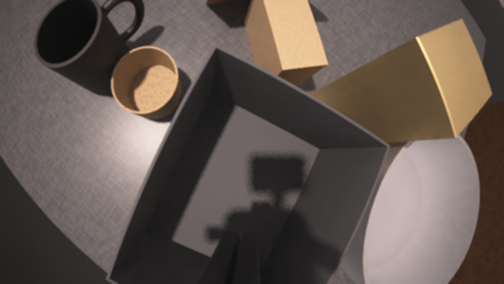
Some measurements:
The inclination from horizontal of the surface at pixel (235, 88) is 90°.
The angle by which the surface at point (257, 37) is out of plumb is 0°.
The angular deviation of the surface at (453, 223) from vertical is 6°.
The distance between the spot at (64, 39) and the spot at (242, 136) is 0.212 m.
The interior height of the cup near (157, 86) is 0.044 m.
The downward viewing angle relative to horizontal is 79°.
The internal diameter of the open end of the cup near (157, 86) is 0.060 m.
